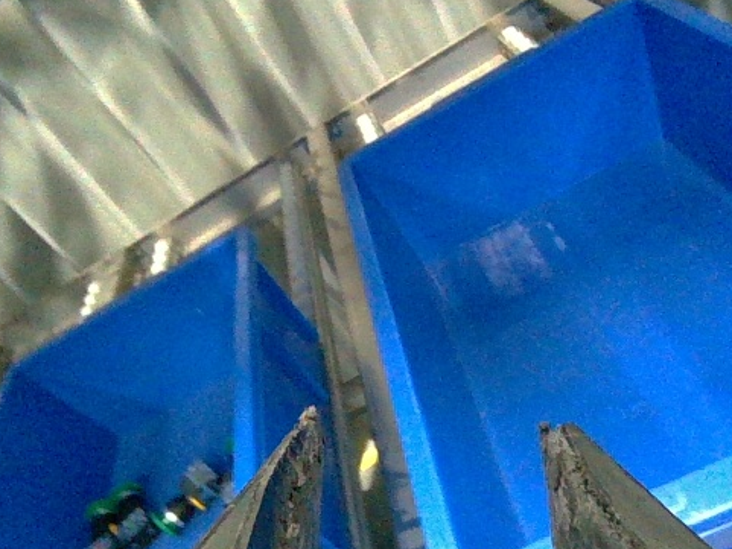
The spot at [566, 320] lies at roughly 572 mm from the camera.
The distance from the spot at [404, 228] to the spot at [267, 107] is 518 mm.
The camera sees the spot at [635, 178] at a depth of 658 mm.
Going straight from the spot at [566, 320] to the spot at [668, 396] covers 126 mm.
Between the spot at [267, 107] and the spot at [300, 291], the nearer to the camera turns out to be the spot at [300, 291].
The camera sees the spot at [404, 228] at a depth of 691 mm.
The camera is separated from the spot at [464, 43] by 1056 mm.
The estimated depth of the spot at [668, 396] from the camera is 469 mm.
